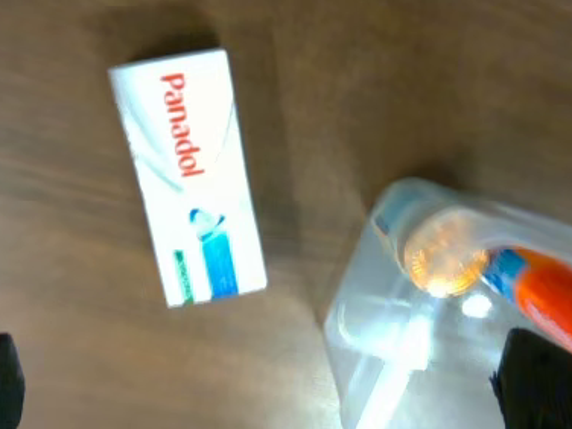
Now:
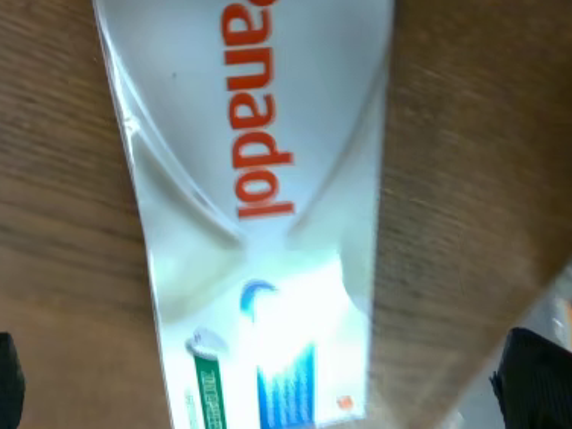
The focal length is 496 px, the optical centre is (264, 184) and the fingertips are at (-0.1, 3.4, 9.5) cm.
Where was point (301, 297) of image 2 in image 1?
[217, 214]
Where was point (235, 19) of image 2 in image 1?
[168, 95]
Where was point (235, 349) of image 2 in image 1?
[190, 242]
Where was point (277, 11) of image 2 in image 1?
[185, 91]
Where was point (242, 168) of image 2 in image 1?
[180, 154]
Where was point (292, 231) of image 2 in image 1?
[206, 182]
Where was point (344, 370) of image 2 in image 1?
[250, 260]
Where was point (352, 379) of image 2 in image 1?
[256, 267]
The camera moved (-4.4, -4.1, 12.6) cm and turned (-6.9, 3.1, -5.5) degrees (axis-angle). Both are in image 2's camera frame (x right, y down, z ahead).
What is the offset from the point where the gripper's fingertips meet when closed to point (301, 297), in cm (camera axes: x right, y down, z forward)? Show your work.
Same point in image 1: (217, 214)
Lens distortion: small
Corrected for the turn = (217, 214) rotated by (6.9, -3.1, 5.5) degrees = (190, 148)
Disparity in y = 148 − 297 = -149 px
Pixels from centre = 148 − 184 = -36 px
Depth = (focal length × move down − pixels from centre × move ahead) / disparity = (496 × (-4.1) − (-36) × 12.6) / (-149) = (-2033.6 − (-453.6)) / (-149) = -1580 / (-149) = 10.6 cm
Right of the camera = (x − centre x) × depth / focal length = (301 − 264) × 10.6 / 496 = 0.8 cm
Down from the camera = (y − centre y) × depth / focal length = (297 − 184) × 10.6 / 496 = 2.4 cm
Offset = (right, down, depth) − fingertips = (0.8, 2.4, 10.6) − (-0.1, 3.4, 9.5) = (0.9, -1.0, 1.1) cm
Between the fingers? maybe
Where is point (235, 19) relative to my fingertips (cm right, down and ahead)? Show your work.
Same point in image 1: (168, 95)
Lens distortion: small
Corrected for the turn = (168, 95) rotated by (6.9, -3.1, 5.5) degrees = (149, 20)
Disparity in x = 149 − 235 = -86 px
Pixels from centre = 149 − 264 = -115 px
Depth = (focal length × move right − pixels from centre × move ahead) / disparity = (496 × (-4.4) − (-115) × 12.6) / (-86) = (-2182.4 − (-1449)) / (-86) = -733.4 / (-86) = 8.5 cm
Right of the camera = (x − centre x) × depth / focal length = (235 − 264) × 8.5 / 496 = -0.5 cm
Down from the camera = (y − centre y) × depth / focal length = (19 − 184) × 8.5 / 496 = -2.8 cm
Offset = (right, down, depth) − fingertips = (-0.5, -2.8, 8.5) − (-0.1, 3.4, 9.5) = (-0.4, -6.2, -1.0) cm
Between the fingers? no
